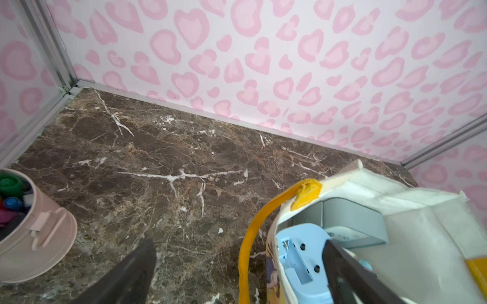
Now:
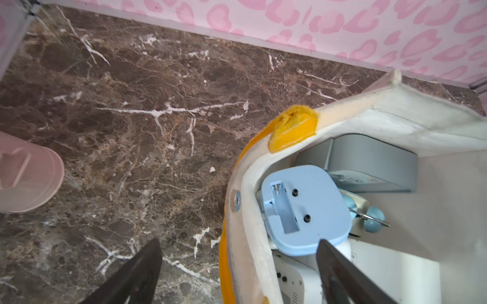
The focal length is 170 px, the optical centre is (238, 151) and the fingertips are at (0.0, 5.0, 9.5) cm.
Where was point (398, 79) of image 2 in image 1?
[361, 165]
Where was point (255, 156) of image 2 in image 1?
[281, 214]
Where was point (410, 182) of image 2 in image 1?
[383, 235]
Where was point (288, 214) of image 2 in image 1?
[299, 267]
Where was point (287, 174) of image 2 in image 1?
[293, 231]
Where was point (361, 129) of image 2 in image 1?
[342, 194]
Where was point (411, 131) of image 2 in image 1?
[374, 196]
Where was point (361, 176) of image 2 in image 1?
[347, 232]
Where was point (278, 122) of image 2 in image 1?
[298, 188]
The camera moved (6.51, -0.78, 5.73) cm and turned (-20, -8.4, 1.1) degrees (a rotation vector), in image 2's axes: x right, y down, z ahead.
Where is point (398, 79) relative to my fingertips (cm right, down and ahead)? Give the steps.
Same point in image 1: (361, 165)
Lens distortion: small, but non-square pixels can throw off triangulation
Depth ≈ 11.2 cm
Right of the camera ≈ 10.6 cm
Down from the camera ≈ -4.4 cm
From the fingertips = (right, down, depth) - fingertips = (10.6, -4.4, 11.2) - (0.0, 5.0, 9.5) = (10.6, -9.4, 1.7) cm
Between the fingers? no
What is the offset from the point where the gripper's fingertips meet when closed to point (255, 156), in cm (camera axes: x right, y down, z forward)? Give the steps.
Same point in image 1: (281, 214)
Lens distortion: small
Corrected for the turn = (281, 214) rotated by (20, 8.4, -1.1) degrees = (306, 152)
Parallax in x = 306 - 255 = 51 px
Pixels from centre = 306 - 238 = 68 px
Depth = (focal length × move right - pixels from centre × move ahead) / parallax = (170 × 6.51 - 68 × 5.73) / 51 = (1106.7 - 389.64) / 51 = 717.06 / 51 = 14.1 cm
Right of the camera = (x - centre x) × depth / focal length = (255 - 238) × 14.1 / 170 = 1.4 cm
Down from the camera = (y - centre y) × depth / focal length = (156 - 151) × 14.1 / 170 = 0.4 cm
From the fingertips = (right, down, depth) - fingertips = (1.4, 0.4, 14.1) - (0.0, 5.0, 9.5) = (1.4, -4.6, 4.6) cm
Between the fingers? no
